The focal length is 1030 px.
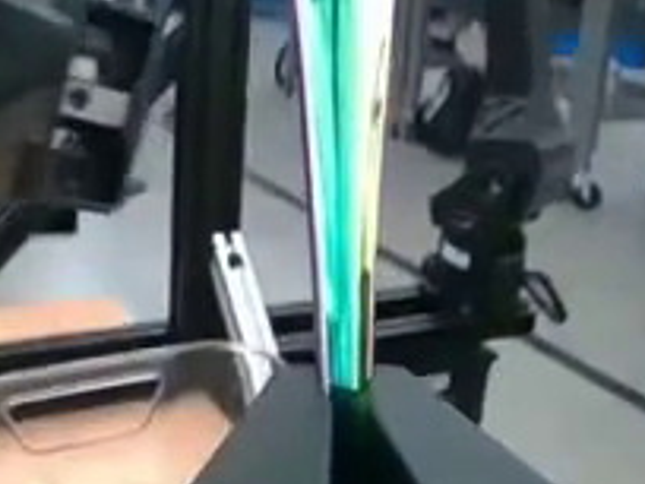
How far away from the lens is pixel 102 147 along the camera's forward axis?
270 millimetres

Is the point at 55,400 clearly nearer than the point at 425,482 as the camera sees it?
No

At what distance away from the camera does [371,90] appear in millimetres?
102

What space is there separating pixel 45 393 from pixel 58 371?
1.6 cm

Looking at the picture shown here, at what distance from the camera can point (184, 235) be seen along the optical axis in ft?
2.062

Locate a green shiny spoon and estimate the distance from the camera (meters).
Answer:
(339,20), 0.102 meters

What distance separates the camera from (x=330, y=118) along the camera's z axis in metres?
0.101

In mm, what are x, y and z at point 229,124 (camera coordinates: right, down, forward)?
(-57, -70, 613)

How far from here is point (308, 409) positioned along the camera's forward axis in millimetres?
94

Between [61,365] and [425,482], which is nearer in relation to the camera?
[425,482]

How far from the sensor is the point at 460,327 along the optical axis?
29.99 inches

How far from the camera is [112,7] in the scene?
0.265m

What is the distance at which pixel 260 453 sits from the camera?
8.3 centimetres

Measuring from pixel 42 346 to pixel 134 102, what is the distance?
0.421 meters

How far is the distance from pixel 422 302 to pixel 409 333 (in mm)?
63

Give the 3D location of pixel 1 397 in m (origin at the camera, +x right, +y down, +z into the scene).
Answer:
(-0.192, 0.092, 0.598)
